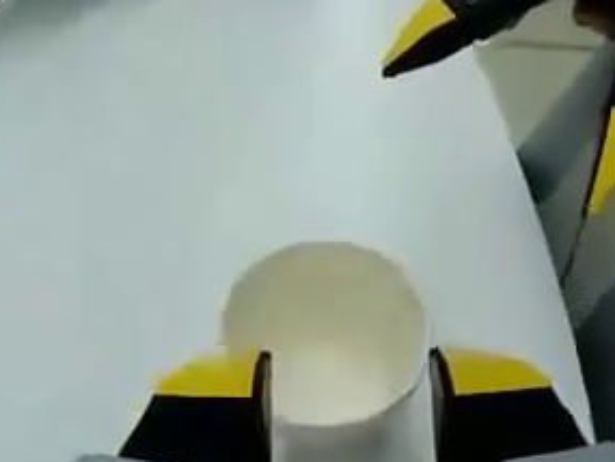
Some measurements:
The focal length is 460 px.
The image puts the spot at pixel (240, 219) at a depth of 33.1 centimetres.
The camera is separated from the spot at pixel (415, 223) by 31.8 centimetres.
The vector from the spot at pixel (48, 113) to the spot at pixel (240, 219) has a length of 27.7 centimetres.
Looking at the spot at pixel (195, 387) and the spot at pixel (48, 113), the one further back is the spot at pixel (48, 113).
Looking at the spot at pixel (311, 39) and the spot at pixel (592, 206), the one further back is the spot at pixel (311, 39).
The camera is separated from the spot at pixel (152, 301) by 29.1 centimetres.
